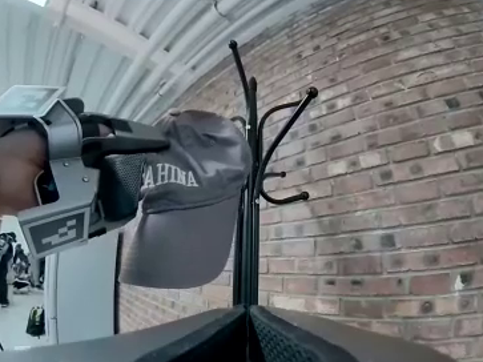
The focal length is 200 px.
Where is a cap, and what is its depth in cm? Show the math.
Pixel: (192, 188)
Opposite edges: (141, 191), (236, 213)
Apparent size = √((236 - 141)² + (213 - 191)²) = 98 px
Actual size ≈ 10.4 cm
Depth = focal length · actual size / apparent size = 200 · 10.4 / 98 = 21.2 cm
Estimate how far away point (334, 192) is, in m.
0.584
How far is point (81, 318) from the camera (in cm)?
120.3
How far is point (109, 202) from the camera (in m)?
0.180
